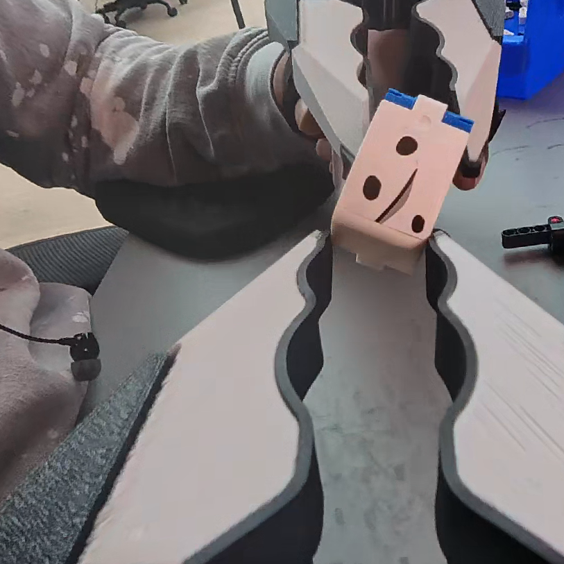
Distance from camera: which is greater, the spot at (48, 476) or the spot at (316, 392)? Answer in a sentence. The more distant is the spot at (316, 392).
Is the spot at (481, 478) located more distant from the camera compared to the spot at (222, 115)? No.
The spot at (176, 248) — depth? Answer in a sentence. The depth is 0.372 m.
